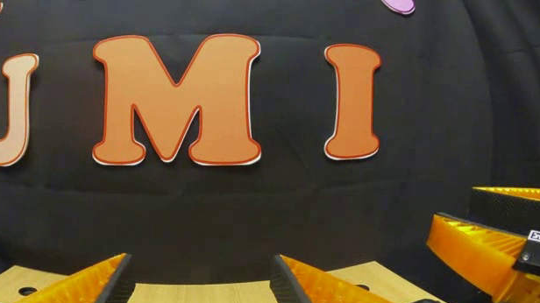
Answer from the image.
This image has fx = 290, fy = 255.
Question: Between the black cloth wall located at (205, 203) and the surface at (373, 174), which is further from where the shot was taken?
Answer: the surface at (373, 174)

Question: Is the surface at (421, 152) less than 100 centimeters from the camera?
Answer: yep

Question: is the surface at (164, 274) closer than 95 centimeters to the camera
Answer: yep

Question: Estimate the real-world distance between the surface at (401, 106) and the black cloth wall located at (205, 203). Round it.
Answer: 57 centimeters

Question: Can you estimate how far the surface at (124, 246) is from the surface at (410, 110)? Round it.
Answer: 83 centimeters

